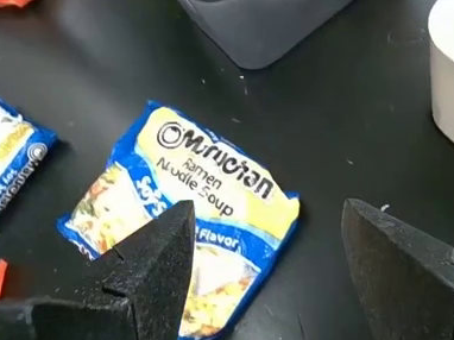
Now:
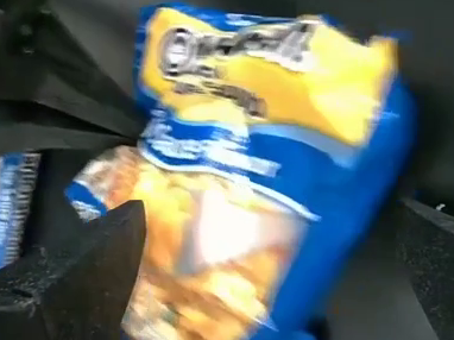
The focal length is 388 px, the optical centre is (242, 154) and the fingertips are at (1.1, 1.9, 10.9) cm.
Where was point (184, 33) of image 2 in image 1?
[178, 126]
